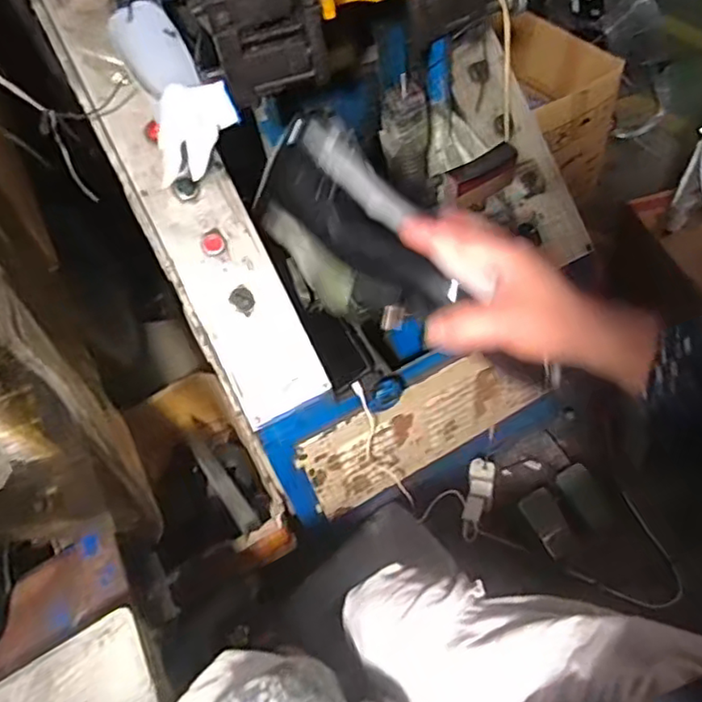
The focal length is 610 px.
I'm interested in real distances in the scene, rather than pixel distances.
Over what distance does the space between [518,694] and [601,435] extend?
0.97m

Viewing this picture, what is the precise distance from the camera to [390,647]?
668 millimetres

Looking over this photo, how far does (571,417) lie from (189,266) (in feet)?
3.23

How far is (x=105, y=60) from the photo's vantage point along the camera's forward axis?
887 mm

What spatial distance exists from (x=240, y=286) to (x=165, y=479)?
0.65 metres

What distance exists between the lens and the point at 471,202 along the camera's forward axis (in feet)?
2.12

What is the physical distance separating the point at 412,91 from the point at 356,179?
12.96 inches

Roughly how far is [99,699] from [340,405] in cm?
47.1

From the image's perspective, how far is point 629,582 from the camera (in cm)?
130.6

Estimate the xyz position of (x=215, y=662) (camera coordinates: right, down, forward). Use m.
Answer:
(-0.120, 0.284, 0.618)

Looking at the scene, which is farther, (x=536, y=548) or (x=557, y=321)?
(x=536, y=548)

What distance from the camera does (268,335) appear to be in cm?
93.4

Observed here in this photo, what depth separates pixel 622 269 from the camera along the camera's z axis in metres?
1.64

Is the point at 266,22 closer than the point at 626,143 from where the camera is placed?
Yes

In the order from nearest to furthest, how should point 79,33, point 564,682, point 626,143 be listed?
1. point 564,682
2. point 79,33
3. point 626,143

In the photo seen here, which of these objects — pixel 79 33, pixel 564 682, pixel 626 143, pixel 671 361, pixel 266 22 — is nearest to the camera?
pixel 671 361

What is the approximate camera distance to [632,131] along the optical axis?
2239 millimetres

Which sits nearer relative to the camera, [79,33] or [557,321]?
[557,321]

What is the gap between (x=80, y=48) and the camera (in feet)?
2.91

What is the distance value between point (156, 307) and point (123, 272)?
0.361 feet

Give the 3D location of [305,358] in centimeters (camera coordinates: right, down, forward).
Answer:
(-6.3, 0.8, 93.4)

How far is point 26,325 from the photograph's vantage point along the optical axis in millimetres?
702

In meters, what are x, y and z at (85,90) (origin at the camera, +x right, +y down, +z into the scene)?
(-0.375, -0.376, 0.911)
